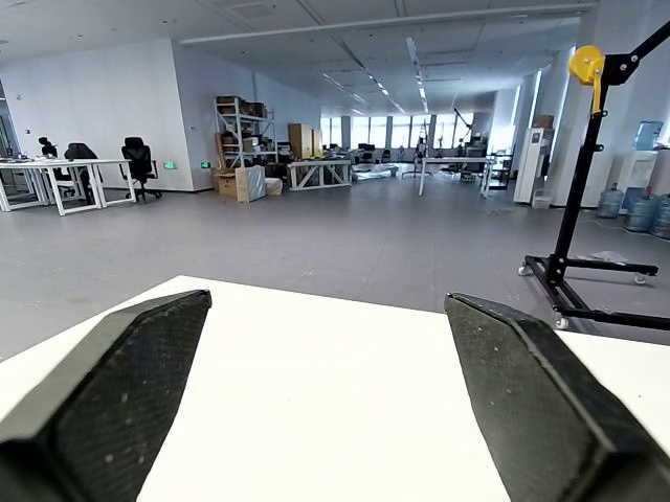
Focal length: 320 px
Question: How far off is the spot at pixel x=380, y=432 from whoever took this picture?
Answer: From the viewpoint of this photo, the spot at pixel x=380, y=432 is 24.6 centimeters away.

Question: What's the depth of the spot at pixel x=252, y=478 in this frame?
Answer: The spot at pixel x=252, y=478 has a depth from the camera of 21.3 centimeters.

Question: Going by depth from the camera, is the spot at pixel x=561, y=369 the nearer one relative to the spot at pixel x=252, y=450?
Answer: yes

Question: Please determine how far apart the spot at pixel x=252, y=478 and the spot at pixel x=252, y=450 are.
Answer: Measured point to point, the spot at pixel x=252, y=478 and the spot at pixel x=252, y=450 are 2.2 centimeters apart.

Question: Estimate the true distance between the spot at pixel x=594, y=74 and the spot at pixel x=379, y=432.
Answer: The estimated distance from the spot at pixel x=379, y=432 to the spot at pixel x=594, y=74 is 231.7 centimeters.

